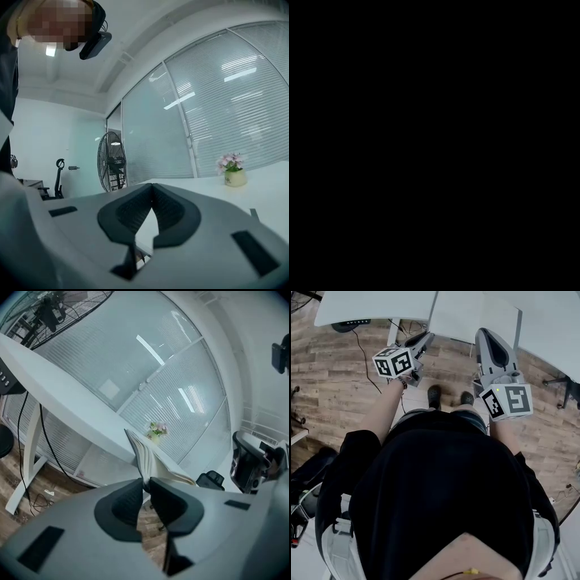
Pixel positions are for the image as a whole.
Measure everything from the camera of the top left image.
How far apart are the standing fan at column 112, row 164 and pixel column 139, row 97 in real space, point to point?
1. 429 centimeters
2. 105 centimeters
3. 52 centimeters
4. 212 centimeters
2
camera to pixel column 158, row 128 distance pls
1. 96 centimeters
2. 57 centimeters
1
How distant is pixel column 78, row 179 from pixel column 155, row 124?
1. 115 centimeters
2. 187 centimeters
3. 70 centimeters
2
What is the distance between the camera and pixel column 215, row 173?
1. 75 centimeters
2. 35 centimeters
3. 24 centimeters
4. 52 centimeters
4
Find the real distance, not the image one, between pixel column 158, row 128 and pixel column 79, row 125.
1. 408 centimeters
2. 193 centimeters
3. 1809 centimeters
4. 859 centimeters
2
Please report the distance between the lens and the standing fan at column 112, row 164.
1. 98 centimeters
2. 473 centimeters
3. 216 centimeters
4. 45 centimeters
1
